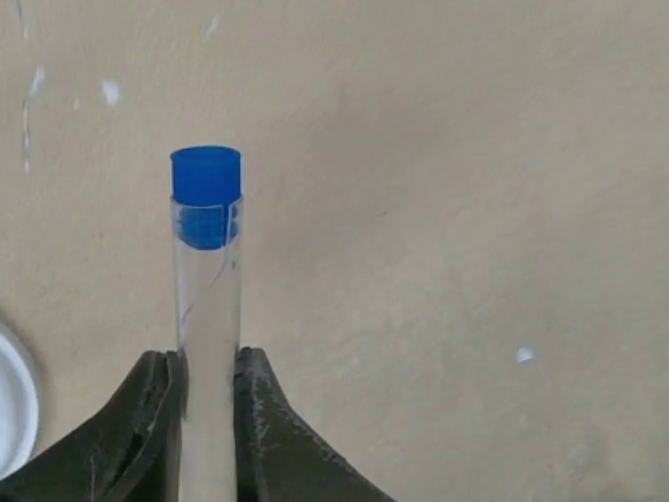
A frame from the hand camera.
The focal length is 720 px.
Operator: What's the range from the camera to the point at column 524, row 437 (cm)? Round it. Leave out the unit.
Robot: 26
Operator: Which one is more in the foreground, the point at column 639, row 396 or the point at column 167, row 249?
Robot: point at column 167, row 249
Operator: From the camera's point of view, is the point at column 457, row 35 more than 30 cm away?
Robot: nope
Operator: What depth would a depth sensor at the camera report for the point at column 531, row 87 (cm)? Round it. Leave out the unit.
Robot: 25
